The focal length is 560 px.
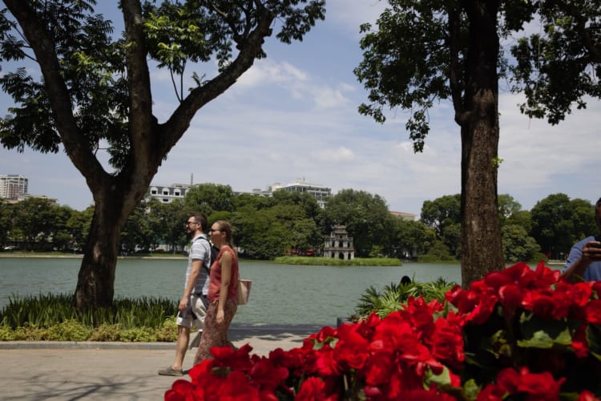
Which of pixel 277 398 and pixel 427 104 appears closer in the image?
pixel 277 398

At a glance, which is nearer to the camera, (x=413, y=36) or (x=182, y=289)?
(x=413, y=36)

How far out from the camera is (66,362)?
25.0 ft

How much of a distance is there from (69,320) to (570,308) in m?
9.15

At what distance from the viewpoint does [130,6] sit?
10328 millimetres

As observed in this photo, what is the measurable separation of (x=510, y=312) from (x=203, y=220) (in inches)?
224

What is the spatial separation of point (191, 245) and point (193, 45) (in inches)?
193

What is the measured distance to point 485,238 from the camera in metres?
9.38

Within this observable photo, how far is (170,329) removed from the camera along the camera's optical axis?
9.50 meters

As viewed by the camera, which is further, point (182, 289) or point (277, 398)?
point (182, 289)

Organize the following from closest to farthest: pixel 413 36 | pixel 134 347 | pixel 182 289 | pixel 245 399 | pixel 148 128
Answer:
pixel 245 399
pixel 134 347
pixel 148 128
pixel 413 36
pixel 182 289

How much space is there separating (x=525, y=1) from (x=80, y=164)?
9.10 m

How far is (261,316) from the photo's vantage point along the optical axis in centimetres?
1836

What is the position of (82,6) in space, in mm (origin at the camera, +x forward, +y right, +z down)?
(11758, -4624, -4098)

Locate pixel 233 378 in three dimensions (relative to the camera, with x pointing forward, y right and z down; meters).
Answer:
(1.83, -0.22, 0.59)

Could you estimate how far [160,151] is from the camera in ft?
35.6

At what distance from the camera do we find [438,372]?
5.76 feet

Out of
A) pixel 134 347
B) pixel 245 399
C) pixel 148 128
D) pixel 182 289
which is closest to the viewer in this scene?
pixel 245 399

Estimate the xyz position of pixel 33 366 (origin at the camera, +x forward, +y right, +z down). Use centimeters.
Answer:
(728, -350, 217)

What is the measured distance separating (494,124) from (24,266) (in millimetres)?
58333

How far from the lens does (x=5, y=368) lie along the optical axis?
709cm

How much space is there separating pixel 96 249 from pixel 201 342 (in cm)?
548

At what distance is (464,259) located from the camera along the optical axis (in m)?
9.64
